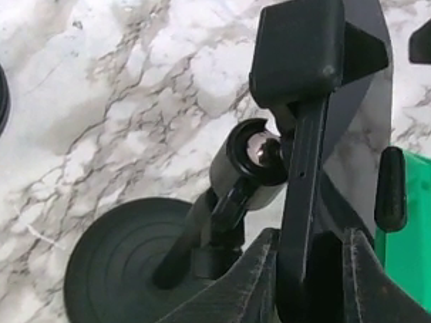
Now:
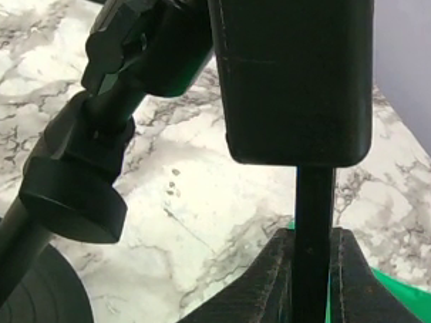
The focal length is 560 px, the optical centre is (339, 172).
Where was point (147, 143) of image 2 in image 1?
hidden
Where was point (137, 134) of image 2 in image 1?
hidden
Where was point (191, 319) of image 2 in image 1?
on the gripper
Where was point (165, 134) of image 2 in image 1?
hidden
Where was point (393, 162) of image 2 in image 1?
out of view
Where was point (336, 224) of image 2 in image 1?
out of view
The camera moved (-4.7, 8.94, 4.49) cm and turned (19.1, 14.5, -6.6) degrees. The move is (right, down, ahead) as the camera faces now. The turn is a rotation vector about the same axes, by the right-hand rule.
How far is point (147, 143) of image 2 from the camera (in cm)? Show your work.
Match in image 1: hidden, so can't triangulate
Estimated depth ≈ 37.2 cm
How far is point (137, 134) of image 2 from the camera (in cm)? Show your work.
Match in image 1: hidden, so can't triangulate
Estimated depth ≈ 37.0 cm
